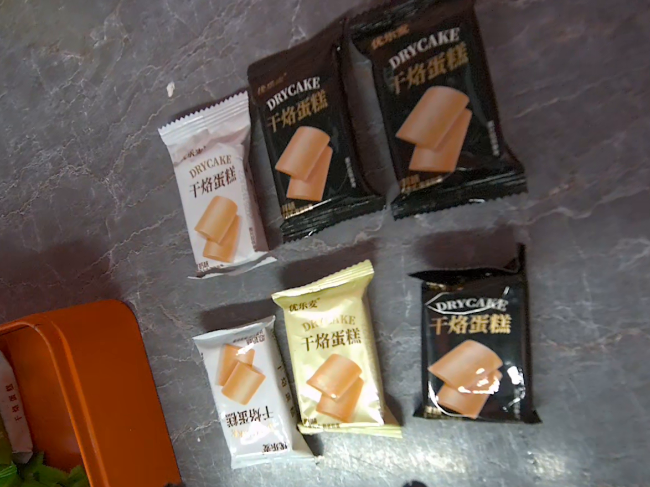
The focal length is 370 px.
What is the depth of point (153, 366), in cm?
25.3
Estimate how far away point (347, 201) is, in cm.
18.0
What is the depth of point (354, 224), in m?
0.19
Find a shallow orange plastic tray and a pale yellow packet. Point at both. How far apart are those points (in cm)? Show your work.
Shallow orange plastic tray: pixel (75, 351), depth ≈ 21.4 cm
Pale yellow packet: pixel (325, 307), depth ≈ 18.8 cm
Offset across the image ≈ 14.3 cm
Depth offset = 21.4 - 18.8 = 2.6 cm
Distance = √(offset across the image² + depth offset²) = √(14.3² + 2.6²) = 14.5 cm
